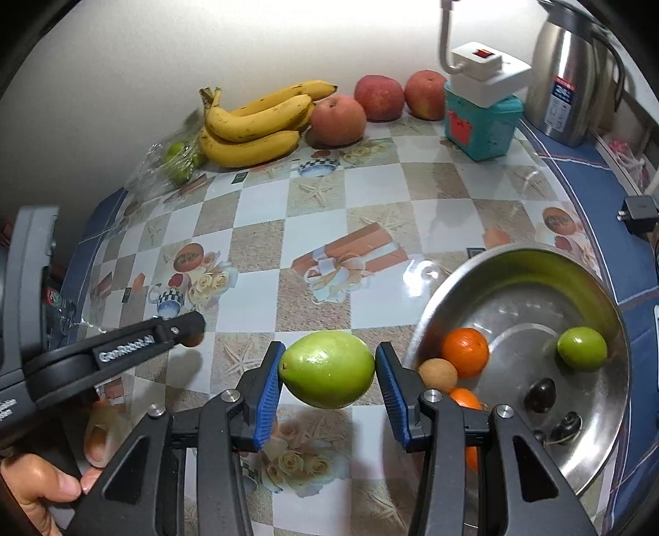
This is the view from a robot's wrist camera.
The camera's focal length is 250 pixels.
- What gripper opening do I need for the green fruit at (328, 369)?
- Approximately 4.0 centimetres.
